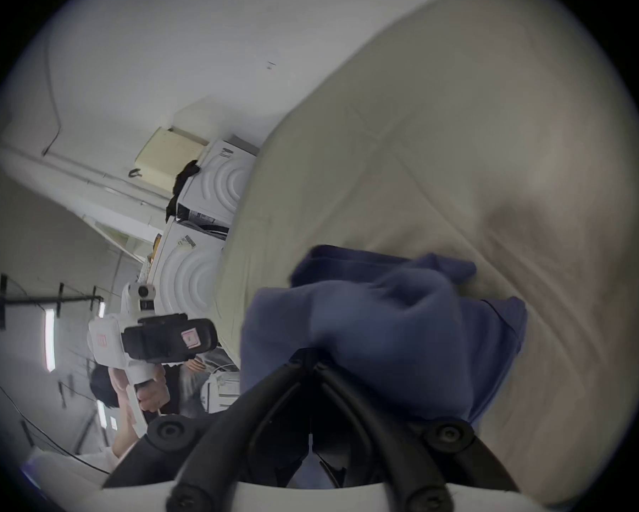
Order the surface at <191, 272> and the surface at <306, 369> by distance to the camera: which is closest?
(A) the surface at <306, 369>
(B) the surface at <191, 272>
(A) the surface at <306, 369>
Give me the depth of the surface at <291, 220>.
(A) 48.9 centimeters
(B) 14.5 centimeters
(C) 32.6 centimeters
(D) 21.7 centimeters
(C) 32.6 centimeters
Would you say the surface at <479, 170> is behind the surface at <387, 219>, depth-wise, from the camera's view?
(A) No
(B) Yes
(A) No
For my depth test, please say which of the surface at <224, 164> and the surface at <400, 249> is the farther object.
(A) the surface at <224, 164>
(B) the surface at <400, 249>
(A) the surface at <224, 164>
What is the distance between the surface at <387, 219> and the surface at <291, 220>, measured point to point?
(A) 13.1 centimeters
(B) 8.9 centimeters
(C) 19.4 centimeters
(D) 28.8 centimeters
(C) 19.4 centimeters
